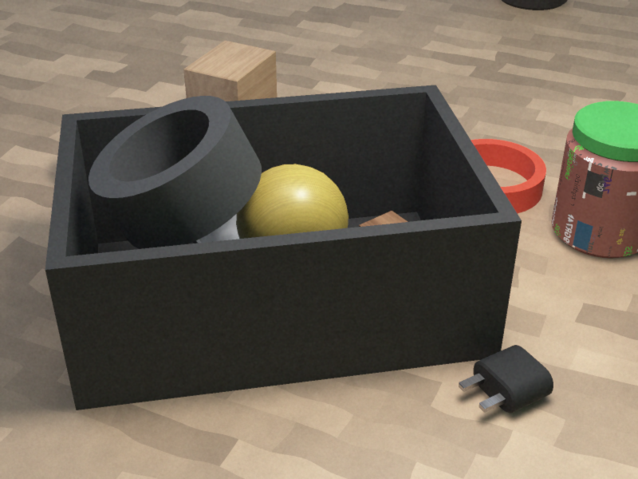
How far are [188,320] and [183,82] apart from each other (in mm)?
495

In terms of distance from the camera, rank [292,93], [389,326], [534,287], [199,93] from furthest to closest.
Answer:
[292,93], [199,93], [534,287], [389,326]

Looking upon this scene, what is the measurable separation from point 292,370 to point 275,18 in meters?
0.66

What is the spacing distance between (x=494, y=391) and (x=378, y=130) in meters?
0.24

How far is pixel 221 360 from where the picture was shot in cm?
61.1

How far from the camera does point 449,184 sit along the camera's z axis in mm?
698

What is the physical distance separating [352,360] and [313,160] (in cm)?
19.5

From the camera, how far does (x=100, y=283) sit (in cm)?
55.7

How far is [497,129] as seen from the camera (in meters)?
0.93

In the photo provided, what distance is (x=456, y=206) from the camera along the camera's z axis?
2.250 feet

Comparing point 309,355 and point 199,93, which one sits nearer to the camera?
point 309,355

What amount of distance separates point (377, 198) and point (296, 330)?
215 millimetres

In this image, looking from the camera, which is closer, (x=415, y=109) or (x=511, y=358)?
(x=511, y=358)

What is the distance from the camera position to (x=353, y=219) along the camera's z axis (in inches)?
31.30

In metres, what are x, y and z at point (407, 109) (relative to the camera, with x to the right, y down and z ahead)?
(0.073, -0.106, 0.742)

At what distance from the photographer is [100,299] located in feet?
1.85

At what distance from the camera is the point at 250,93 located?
34.11 inches

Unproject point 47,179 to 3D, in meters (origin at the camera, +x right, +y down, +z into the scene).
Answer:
(-0.255, -0.057, 0.853)

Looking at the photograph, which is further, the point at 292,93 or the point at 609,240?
the point at 292,93

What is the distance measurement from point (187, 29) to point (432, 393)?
68.1 centimetres

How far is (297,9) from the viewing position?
47.14 inches

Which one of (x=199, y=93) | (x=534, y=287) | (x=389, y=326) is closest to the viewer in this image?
(x=389, y=326)

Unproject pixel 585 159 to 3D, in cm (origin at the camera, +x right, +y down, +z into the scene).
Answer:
(20.9, -6.3, 71.2)
